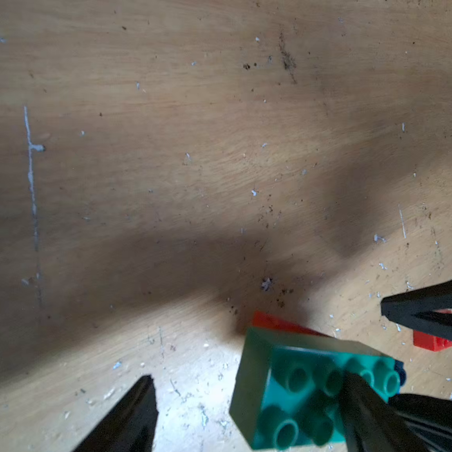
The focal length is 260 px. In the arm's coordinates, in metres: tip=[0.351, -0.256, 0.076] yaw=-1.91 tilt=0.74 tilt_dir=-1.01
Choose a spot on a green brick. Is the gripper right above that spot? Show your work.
Green brick: pixel (293, 366)
Where the gripper would land: (243, 387)
Offset right in the image ~ 0.015 m
Offset up in the image ~ 0.008 m
Image right, in the arm's axes = (cos(yaw), sin(yaw)) = (cos(-1.91), sin(-1.91)) = (-0.333, -0.943)
Image up, in the arm's axes = (-sin(yaw), cos(yaw)) = (0.943, -0.333)
Move = offset right * image right + offset up * image up = 0.015 * (-0.333, -0.943) + 0.008 * (0.943, -0.333) = (0.003, -0.017) m
Target = tip + move = (0.351, -0.256) + (0.003, -0.017) = (0.354, -0.273) m
Distance to move = sqrt(0.003**2 + (-0.017)**2) = 0.017 m
Lined up (within 0.02 m)? 0.017 < 0.02, so yes
